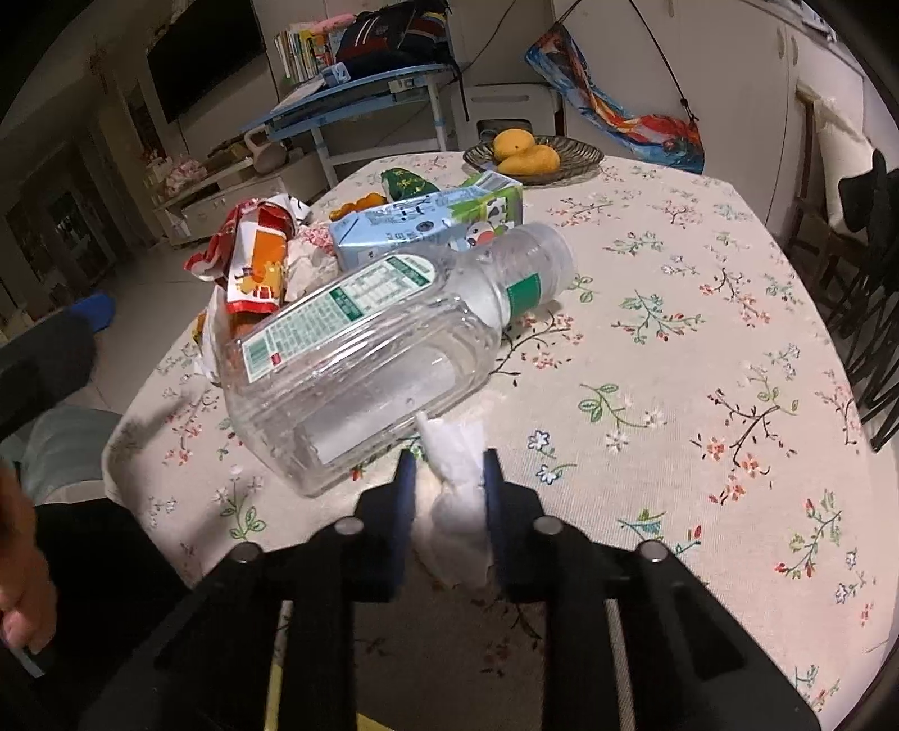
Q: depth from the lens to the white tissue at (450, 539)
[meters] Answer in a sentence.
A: Seen from the camera, the white tissue at (450, 539) lies at a depth of 0.099 meters.
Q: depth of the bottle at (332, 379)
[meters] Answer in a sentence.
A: Seen from the camera, the bottle at (332, 379) lies at a depth of 0.105 meters.
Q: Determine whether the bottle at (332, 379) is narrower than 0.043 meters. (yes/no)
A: no
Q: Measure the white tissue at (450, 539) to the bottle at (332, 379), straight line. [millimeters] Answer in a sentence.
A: A straight line from the white tissue at (450, 539) to the bottle at (332, 379) would be 62 millimeters long.
